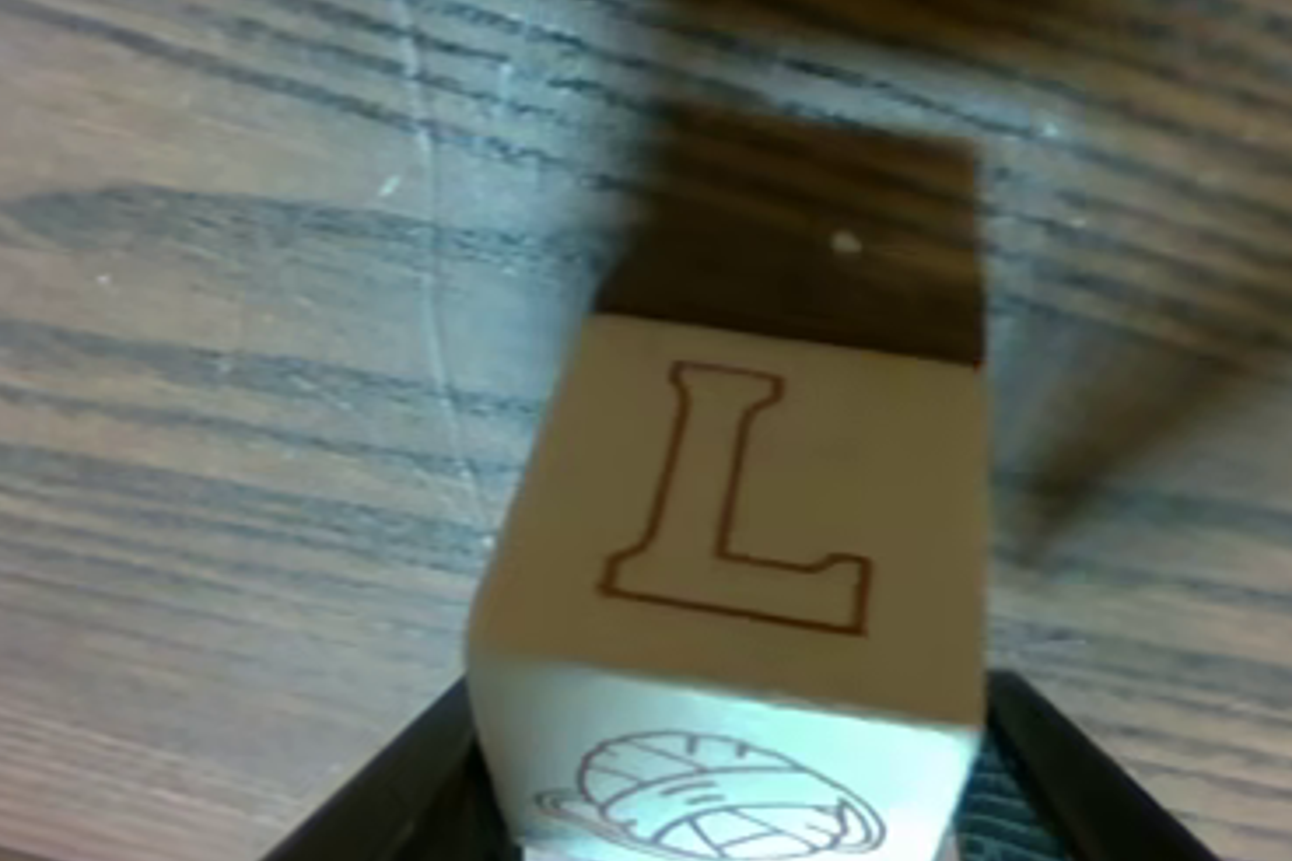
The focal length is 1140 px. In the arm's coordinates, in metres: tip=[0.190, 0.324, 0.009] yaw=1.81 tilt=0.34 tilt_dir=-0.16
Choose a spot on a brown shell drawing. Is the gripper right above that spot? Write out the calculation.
Brown shell drawing: at (691, 796)
Going straight down, the gripper lands at: (736, 729)
Error right in the image ≈ -0.002 m
Error up in the image ≈ 0.015 m, ignoring height (the point only appears below the landing spot because of the viewpoint)
Image right, in the arm's axes = (cos(yaw), sin(yaw)) = (cos(1.81), sin(1.81)) = (-0.237, 0.972)
Image up, in the arm's axes = (-sin(yaw), cos(yaw)) = (-0.972, -0.237)
Move = error right · image right + error up · image up = -0.002 · (-0.237, 0.972) + 0.015 · (-0.972, -0.237) = (-0.014, -0.005) m
Goal = tip + move = (0.190, 0.324) + (-0.014, -0.005) = (0.176, 0.319) m
Distance to move = √((-0.014)² + (-0.005)²) = 0.015 m
Lined up (within 0.02 m)? 0.015 < 0.02, so yes
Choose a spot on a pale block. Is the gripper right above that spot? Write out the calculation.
Pale block: at (730, 600)
Going straight down, the gripper lands at: (736, 729)
Error right in the image ≈ 0.001 m
Error up in the image ≈ 0.029 m
Image right, in the arm's axes = (cos(yaw), sin(yaw)) = (cos(1.81), sin(1.81)) = (-0.237, 0.972)
Image up, in the arm's axes = (-sin(yaw), cos(yaw)) = (-0.972, -0.237)
Move = error right · image right + error up · image up = 0.001 · (-0.237, 0.972) + 0.029 · (-0.972, -0.237) = (-0.028, -0.006) m
Goal = tip + move = (0.190, 0.324) + (-0.028, -0.006) = (0.162, 0.318) m
Distance to move = √((-0.028)² + (-0.006)²) = 0.029 m
Lined up (within 0.02 m)? 0.029 ≥ 0.02, so no
